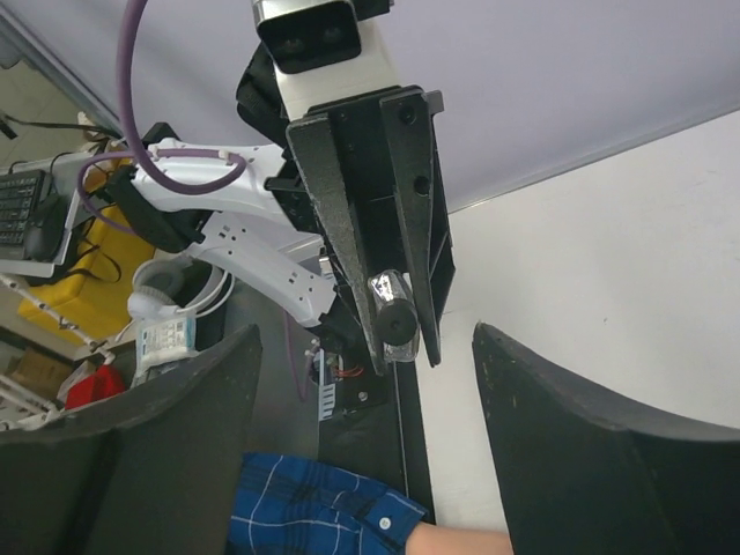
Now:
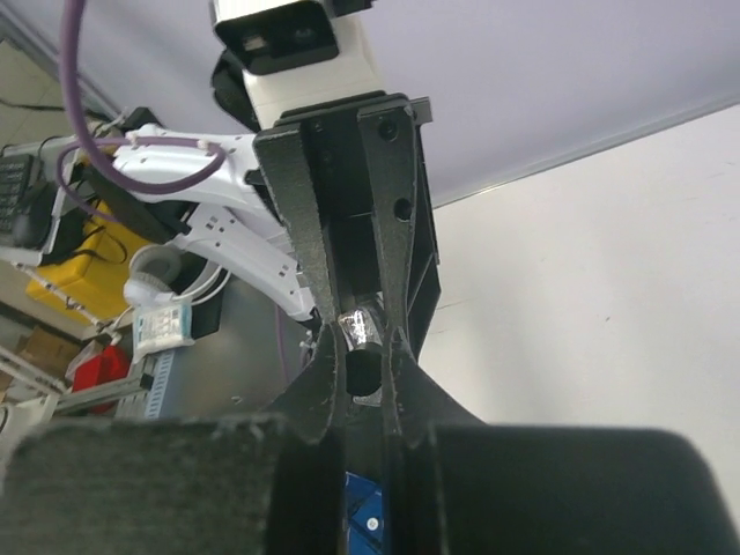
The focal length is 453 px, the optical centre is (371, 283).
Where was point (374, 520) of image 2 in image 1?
[386, 520]
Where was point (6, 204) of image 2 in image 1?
[17, 217]
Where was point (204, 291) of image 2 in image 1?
[207, 304]
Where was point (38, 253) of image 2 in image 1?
[51, 265]
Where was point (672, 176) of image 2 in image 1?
[659, 185]
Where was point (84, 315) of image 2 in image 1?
[78, 334]
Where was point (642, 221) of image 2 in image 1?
[632, 227]
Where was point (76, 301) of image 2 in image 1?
[70, 320]
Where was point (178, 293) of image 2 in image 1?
[182, 306]
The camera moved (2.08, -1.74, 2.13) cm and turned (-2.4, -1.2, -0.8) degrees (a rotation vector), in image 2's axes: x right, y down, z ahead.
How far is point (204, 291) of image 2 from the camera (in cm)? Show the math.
Same point in image 1: (207, 304)
Lens distortion: small
Corrected for the turn = (207, 304) rotated by (2.4, 1.2, 0.8) degrees = (218, 283)
Disparity in x = 218 − 204 = 14 px
Pixels from centre = 218 − 371 = -153 px
Depth = (focal length × move right − pixels from centre × move ahead) ÷ disparity = (453 × 2.08 − (-153) × 2.13) ÷ 14 = (942.24 − (-325.89)) ÷ 14 = 1268.13 ÷ 14 = 90.6 cm
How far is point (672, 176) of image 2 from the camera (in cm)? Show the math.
Same point in image 1: (659, 185)
Lens distortion: small
Corrected for the turn = (659, 185) rotated by (2.4, 1.2, 0.8) degrees = (677, 168)
Disparity in y = 168 − 176 = -8 px, too small to triangulate
Depth by eye ≈ 64.3 cm
